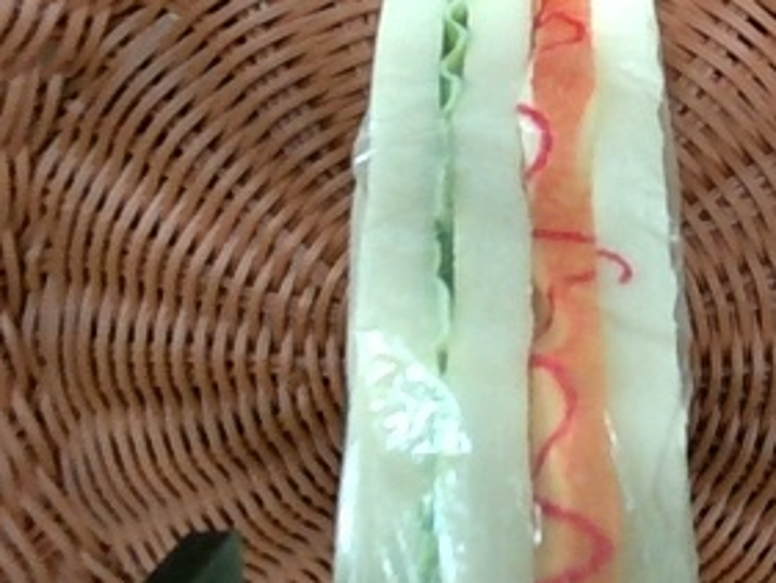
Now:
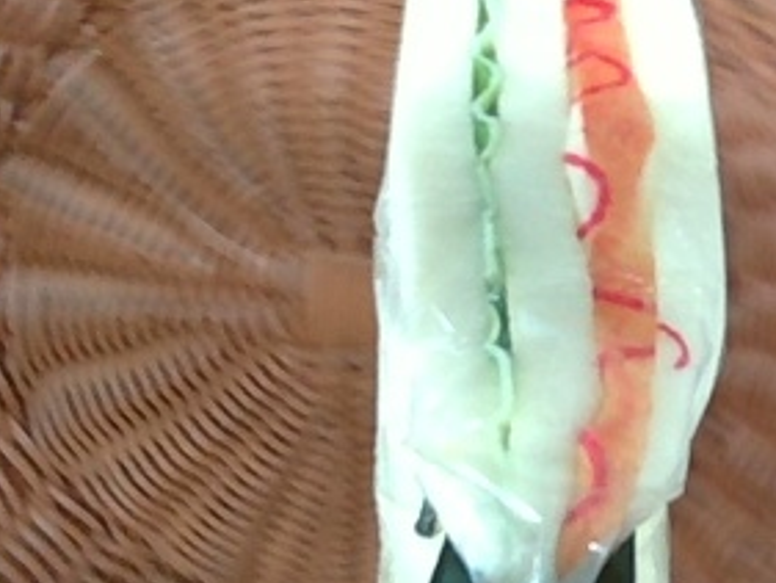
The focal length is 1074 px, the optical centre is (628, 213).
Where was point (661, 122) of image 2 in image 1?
moved
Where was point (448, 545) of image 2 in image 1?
moved
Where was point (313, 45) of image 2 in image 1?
hidden
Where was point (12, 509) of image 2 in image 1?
out of view
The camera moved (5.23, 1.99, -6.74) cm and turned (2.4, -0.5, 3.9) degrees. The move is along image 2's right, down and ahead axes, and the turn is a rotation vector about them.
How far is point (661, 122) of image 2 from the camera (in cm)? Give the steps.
Same point in image 1: it moved, so can't triangulate
Depth: about 15.8 cm
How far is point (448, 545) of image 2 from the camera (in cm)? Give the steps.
Same point in image 1: it moved, so can't triangulate
Depth: about 13.8 cm
